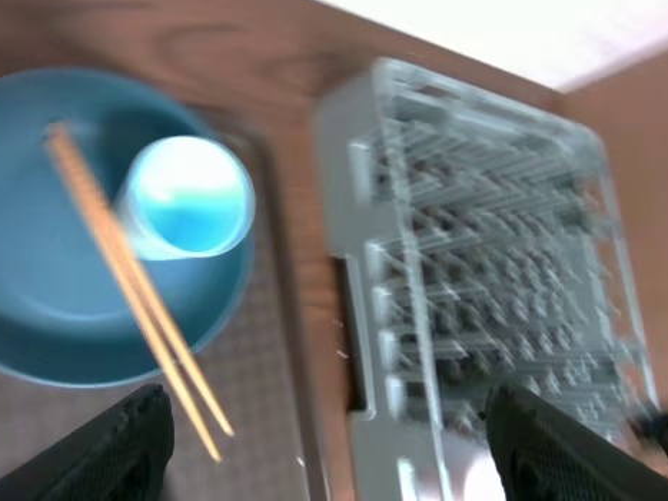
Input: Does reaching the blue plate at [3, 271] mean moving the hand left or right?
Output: left
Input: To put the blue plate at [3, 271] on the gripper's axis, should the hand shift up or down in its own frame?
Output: down
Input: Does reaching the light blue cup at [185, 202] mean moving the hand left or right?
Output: left
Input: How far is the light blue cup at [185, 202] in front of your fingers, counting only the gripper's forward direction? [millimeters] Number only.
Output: 246
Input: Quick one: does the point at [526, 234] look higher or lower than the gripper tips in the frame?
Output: higher
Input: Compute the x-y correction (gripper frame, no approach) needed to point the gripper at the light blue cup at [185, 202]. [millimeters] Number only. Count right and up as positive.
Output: (-103, -50)
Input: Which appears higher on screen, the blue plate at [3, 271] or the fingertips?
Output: the blue plate at [3, 271]
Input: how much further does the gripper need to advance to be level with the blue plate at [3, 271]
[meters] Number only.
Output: 0.180
